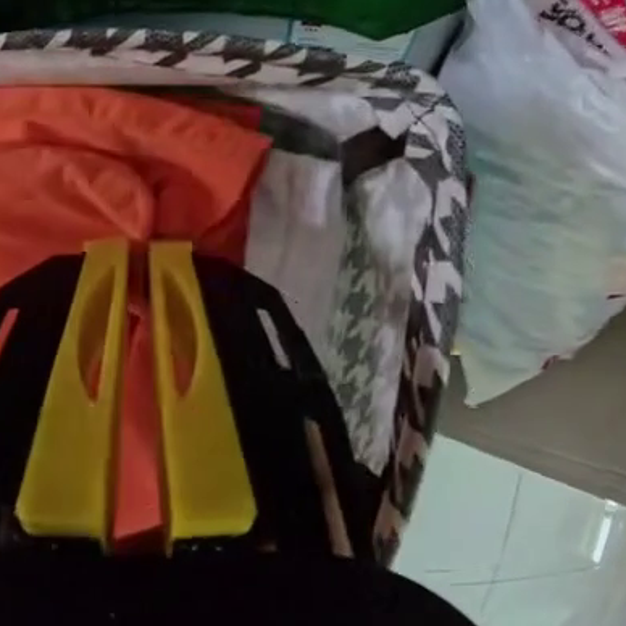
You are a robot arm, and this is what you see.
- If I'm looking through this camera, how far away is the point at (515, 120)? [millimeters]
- Roughly 360 mm.
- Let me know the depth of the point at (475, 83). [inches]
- Roughly 14.7 in.
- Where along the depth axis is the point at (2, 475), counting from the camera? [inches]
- Roughly 2.2 in.
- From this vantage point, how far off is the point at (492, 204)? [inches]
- Roughly 18.5 in.
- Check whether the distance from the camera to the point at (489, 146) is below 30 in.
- Yes.
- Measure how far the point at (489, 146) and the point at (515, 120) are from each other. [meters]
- Roughly 0.049 m.
